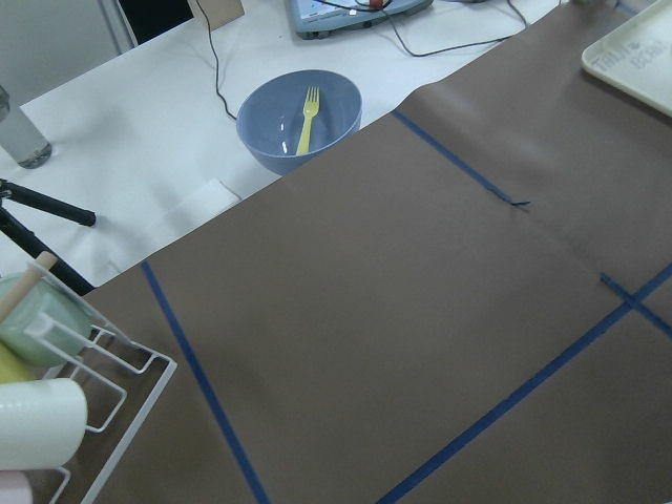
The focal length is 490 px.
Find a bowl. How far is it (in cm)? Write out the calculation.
Location: (269, 123)
Opposite edges: (246, 146), (352, 82)
Apparent span = √((352 - 246)² + (146 - 82)²) = 124 px
Real span ≈ 19.4 cm
Distance = focal length × real span / apparent span = 490 × 19.4 / 124 = 76.7 cm
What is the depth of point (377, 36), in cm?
97.0
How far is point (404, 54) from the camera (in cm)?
92.7
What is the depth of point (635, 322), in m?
0.479
